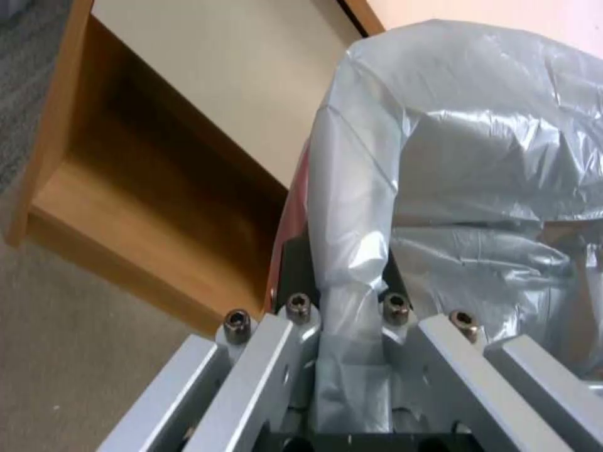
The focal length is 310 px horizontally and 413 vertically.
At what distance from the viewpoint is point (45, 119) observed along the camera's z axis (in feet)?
1.007

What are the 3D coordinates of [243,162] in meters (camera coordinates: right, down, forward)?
(-0.134, -0.108, 0.696)

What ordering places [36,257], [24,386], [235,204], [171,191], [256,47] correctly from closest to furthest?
[256,47]
[24,386]
[36,257]
[171,191]
[235,204]

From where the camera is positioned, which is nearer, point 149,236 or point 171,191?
point 149,236

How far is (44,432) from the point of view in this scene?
1.068ft

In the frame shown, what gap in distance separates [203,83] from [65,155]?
0.253m

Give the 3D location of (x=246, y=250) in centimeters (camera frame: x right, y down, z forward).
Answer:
(-10.8, 3.6, 59.5)

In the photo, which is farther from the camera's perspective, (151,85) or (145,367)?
(151,85)

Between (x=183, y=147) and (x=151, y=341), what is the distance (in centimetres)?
28.8

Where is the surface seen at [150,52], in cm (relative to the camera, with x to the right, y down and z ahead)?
(-13.6, -11.7, 27.3)

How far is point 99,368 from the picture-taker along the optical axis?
1.269 feet

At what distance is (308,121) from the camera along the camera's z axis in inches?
12.36

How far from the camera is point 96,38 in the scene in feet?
0.993

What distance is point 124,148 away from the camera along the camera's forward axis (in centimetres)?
49.3

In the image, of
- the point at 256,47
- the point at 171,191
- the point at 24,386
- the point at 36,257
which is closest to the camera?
the point at 256,47

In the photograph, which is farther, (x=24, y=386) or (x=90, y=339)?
(x=90, y=339)

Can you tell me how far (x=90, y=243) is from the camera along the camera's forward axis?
15.37 inches

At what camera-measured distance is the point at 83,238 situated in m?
0.386

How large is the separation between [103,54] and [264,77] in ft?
0.714

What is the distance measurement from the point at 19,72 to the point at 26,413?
41.4 centimetres

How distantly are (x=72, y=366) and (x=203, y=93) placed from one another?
0.298 metres

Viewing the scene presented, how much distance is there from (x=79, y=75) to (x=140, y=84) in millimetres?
317

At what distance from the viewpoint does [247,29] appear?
0.877 feet
